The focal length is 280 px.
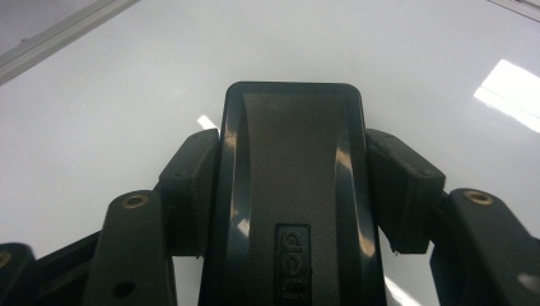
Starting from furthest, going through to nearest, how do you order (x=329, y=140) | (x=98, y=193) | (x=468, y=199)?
(x=98, y=193) > (x=329, y=140) > (x=468, y=199)

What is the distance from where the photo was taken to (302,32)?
6.21 inches

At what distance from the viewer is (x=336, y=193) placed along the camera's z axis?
0.279 ft

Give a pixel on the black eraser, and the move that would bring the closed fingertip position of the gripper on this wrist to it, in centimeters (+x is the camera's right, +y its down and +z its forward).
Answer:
(293,191), offset (-0.1, 0.5, -2.7)

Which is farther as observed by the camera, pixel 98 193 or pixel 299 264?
pixel 98 193

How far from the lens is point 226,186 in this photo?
8.7 centimetres

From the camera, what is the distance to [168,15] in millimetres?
166

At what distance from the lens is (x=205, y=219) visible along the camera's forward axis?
0.081 metres

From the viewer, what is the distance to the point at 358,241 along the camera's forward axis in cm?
7.8

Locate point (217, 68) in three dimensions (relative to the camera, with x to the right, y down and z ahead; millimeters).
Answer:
(-28, -45, 146)

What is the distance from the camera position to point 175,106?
135 mm

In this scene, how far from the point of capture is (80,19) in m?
0.165

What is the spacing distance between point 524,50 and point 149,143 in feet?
0.654

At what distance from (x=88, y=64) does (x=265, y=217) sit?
13.4 cm

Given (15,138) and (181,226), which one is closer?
(181,226)

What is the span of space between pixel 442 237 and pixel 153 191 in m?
0.075

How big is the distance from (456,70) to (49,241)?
0.202 m

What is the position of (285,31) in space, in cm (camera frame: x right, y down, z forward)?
(0.9, -7.0, 15.8)
